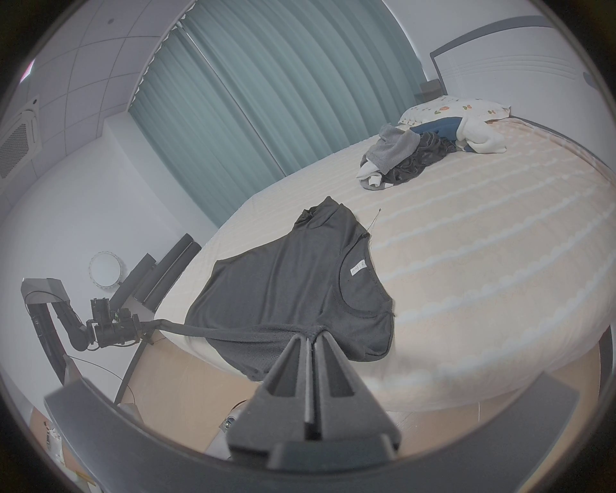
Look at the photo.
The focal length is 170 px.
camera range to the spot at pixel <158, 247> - 6 feet.
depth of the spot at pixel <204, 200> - 7 feet.
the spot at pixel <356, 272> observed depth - 1 foot.
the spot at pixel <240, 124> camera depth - 5 feet.
